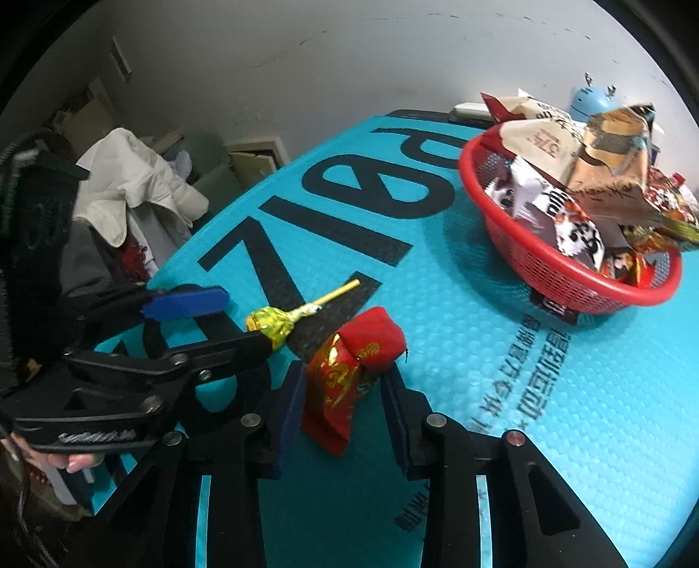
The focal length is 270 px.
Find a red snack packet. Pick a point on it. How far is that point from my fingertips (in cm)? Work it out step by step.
Where the fingertips would meet: at (346, 371), depth: about 12.9 cm
Red snack packet: at (345, 367), depth: about 11.0 cm
Ahead = object depth - fingertip depth = 11.0 - 12.9 = -1.9 cm
Right of the fingertips: about 0.0 cm
Down from the fingertips: about -0.7 cm
Straight-line distance = sqrt(ahead^2 + right^2 + down^2) = sqrt((-1.9)^2 + 0.0^2 + (-0.7)^2) = 2.0 cm
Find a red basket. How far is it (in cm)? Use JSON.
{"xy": [559, 289], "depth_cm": 10.8}
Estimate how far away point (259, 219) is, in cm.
25.5
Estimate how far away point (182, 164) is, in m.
0.830
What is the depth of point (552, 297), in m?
0.123
